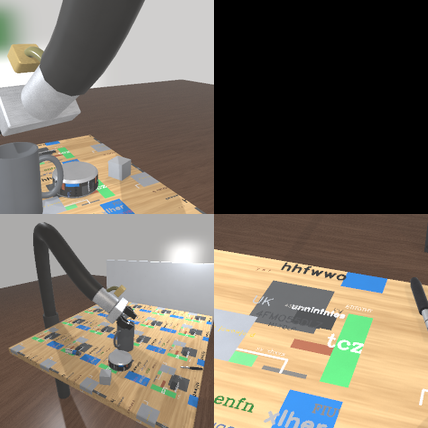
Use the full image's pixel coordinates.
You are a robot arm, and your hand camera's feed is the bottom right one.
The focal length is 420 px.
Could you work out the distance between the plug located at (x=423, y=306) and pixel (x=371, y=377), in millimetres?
79 millimetres
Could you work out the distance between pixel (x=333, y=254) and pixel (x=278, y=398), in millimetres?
1267 millimetres
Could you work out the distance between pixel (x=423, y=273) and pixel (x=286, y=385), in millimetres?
1198 millimetres
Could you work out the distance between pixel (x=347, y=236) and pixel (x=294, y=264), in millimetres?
1244 millimetres
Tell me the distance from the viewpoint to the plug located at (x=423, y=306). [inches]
13.2 inches
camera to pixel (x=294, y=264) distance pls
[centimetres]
40.2 centimetres
